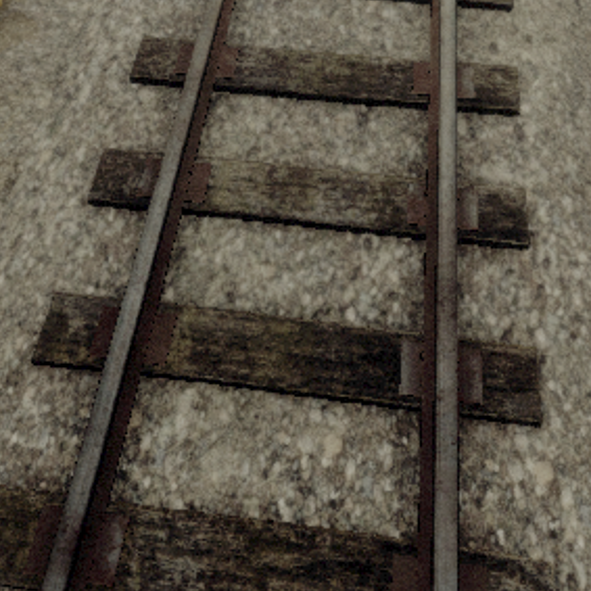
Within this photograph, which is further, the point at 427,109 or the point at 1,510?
the point at 427,109

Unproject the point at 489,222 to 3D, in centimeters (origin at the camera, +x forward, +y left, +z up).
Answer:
(373, -108, 42)

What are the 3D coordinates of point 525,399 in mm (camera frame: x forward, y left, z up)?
(3264, -1095, -488)

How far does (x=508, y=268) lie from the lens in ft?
12.0

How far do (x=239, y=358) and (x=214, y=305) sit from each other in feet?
1.16

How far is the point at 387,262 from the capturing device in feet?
12.1

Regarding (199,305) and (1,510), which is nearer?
(1,510)

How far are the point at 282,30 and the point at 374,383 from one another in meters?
2.62

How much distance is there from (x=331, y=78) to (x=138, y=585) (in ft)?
10.1

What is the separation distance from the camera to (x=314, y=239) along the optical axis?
3.74m

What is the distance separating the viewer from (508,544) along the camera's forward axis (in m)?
3.02

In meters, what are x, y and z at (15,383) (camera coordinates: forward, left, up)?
(3.34, 1.40, -0.43)

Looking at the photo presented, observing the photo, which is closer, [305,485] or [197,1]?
[305,485]

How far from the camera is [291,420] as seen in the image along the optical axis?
3262 mm

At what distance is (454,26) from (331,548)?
321 cm

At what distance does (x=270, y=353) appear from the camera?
3.36m

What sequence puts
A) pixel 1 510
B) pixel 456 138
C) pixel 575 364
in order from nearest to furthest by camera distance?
pixel 1 510, pixel 575 364, pixel 456 138

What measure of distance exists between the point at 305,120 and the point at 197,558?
8.49 feet

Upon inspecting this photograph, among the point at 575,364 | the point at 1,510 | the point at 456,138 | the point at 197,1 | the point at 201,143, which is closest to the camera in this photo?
the point at 1,510

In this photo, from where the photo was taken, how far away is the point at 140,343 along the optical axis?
3.35 m

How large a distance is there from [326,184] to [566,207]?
1.39 metres

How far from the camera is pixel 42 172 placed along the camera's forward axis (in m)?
4.02

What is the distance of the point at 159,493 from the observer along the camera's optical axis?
309 centimetres
